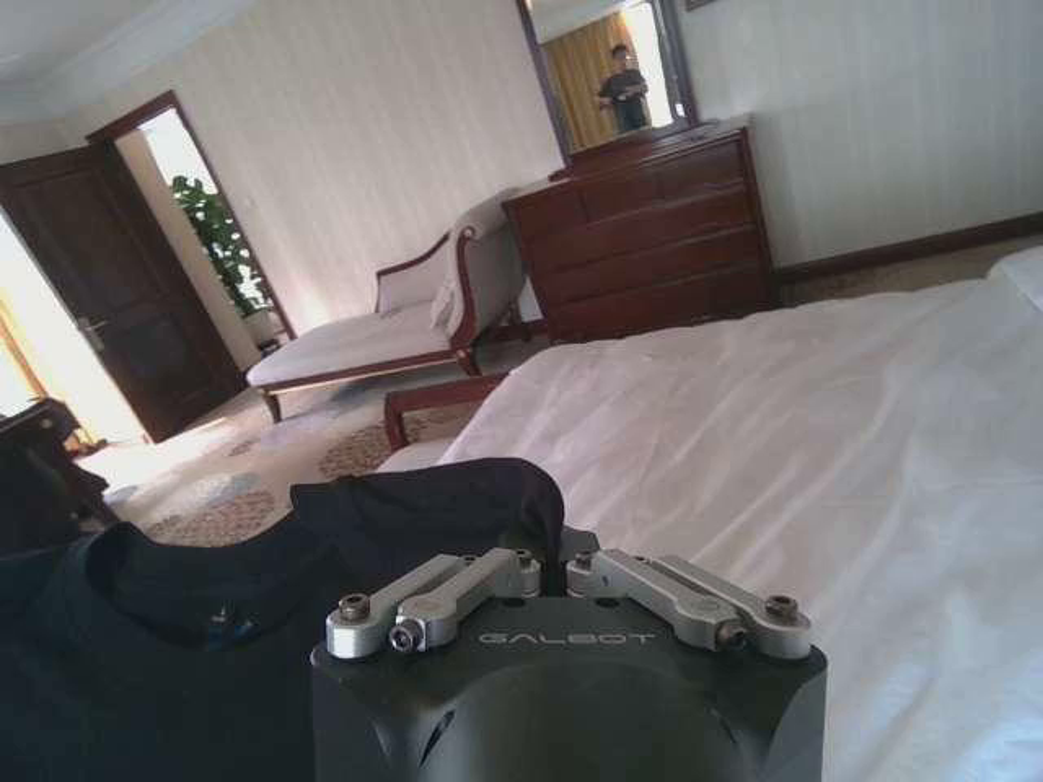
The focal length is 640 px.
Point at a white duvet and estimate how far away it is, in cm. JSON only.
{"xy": [838, 455], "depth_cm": 93.8}
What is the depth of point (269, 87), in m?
3.715
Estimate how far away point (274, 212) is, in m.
4.139
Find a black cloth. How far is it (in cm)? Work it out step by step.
Location: (628, 109)
Endpoints: (614, 74), (642, 125)
Size in pixels = sqrt((642 - 614)**2 + (125 - 74)**2) = 58 px
Physical size ~ 27.5 cm
Distance = focal length * physical size / size in pixels = 640 * 27.5 / 58 = 303.4 cm
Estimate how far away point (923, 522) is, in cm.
76.6
